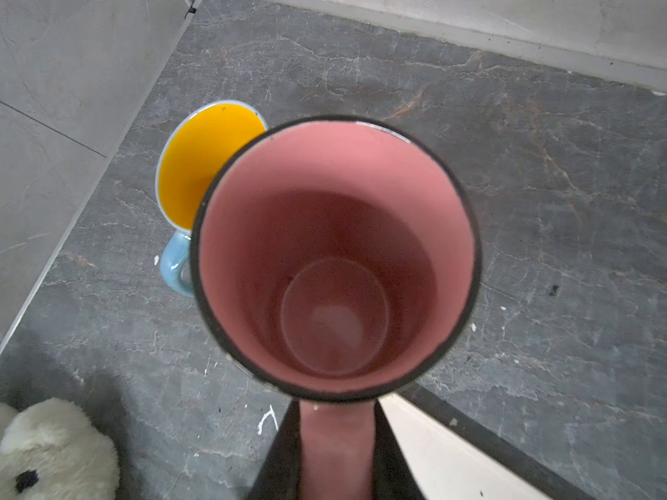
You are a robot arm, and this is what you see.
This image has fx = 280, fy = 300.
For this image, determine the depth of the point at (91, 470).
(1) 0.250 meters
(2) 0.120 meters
(1)
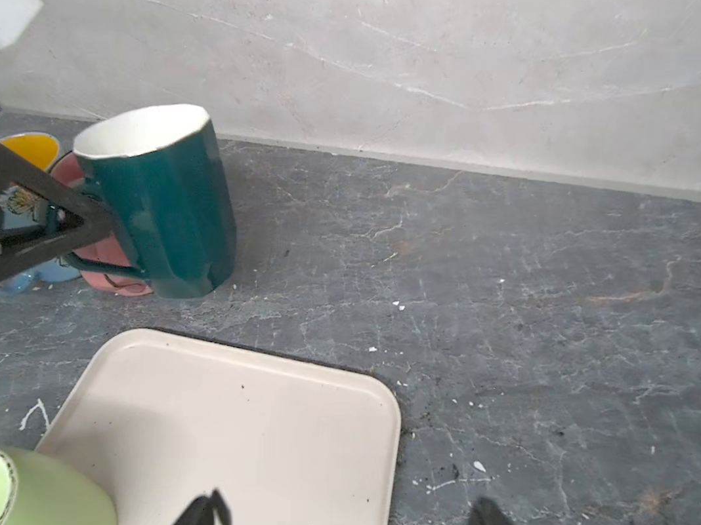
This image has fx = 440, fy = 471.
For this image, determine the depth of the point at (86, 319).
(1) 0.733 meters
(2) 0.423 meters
(2)
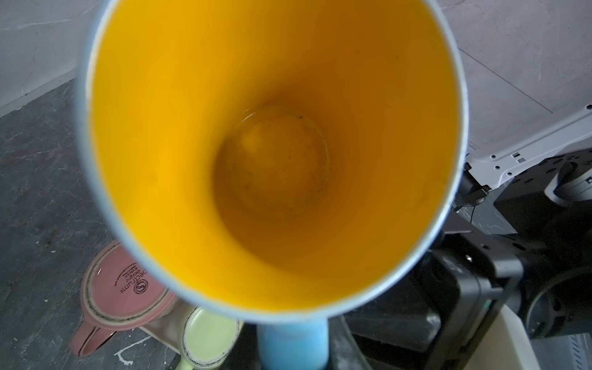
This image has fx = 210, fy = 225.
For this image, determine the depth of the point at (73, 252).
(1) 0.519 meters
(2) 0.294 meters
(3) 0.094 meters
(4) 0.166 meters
(2)
